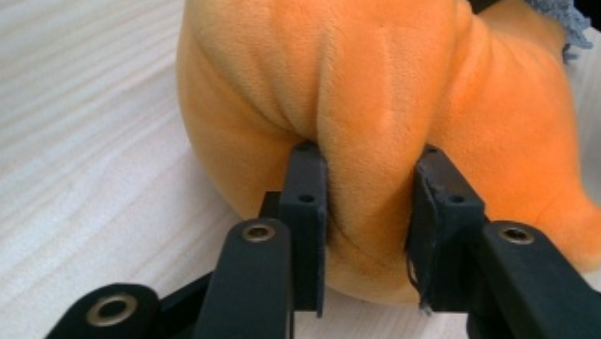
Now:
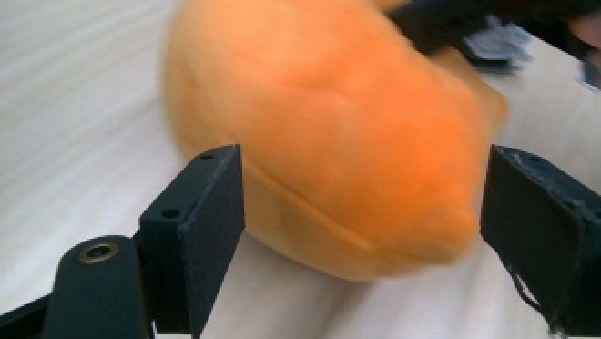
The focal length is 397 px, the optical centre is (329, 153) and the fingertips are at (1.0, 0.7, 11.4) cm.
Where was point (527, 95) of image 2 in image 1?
[583, 87]
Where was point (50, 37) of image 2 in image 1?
out of view
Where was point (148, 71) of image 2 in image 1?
[170, 28]
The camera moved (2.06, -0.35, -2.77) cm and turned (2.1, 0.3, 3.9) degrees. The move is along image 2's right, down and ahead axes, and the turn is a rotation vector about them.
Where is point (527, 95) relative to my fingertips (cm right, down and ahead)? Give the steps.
Match in image 1: (583, 87)
Lens distortion: small
Without the rotation = (583, 87) rotated by (-2.1, -0.3, -3.9) degrees = (574, 85)
Parallax in x = 574 - 527 = 47 px
Pixels from centre = 574 - 329 = 245 px
Depth = (focal length * move right - pixels from centre * move ahead) / parallax = (397 * 2.06 - 245 * (-2.77)) / 47 = (817.82 - (-678.65)) / 47 = 1496.47 / 47 = 31.8 cm
Right of the camera = (x - centre x) * depth / focal length = (527 - 329) * 31.8 / 397 = 15.9 cm
Down from the camera = (y - centre y) * depth / focal length = (95 - 153) * 31.8 / 397 = -4.6 cm
From the fingertips = (right, down, depth) - fingertips = (15.9, -4.6, 31.8) - (1.0, 0.7, 11.4) = (14.9, -5.3, 20.4) cm
Between the fingers? no
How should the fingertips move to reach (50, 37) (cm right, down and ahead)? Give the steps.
Match in image 1: out of view, so can't triangulate
Depth by eye ~ 22.6 cm
Right of the camera ~ -16.1 cm
Down from the camera ~ -6.7 cm
From the fingertips = (right, down, depth) - fingertips = (-16.1, -6.7, 22.6) - (1.0, 0.7, 11.4) = (-17.1, -7.4, 11.2) cm
Between the fingers? no
